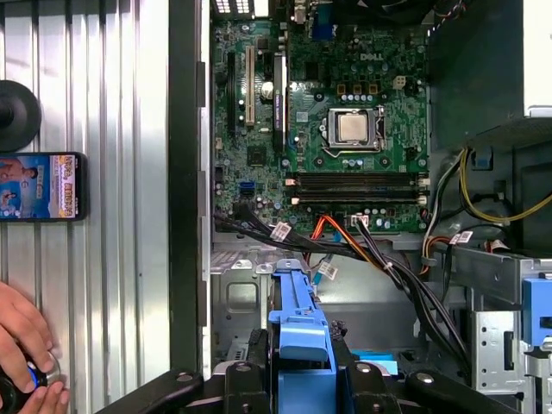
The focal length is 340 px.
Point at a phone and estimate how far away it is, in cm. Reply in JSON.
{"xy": [43, 185], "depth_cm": 38.8}
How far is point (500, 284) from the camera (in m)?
0.267
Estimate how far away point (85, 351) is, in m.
0.402
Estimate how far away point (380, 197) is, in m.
0.382
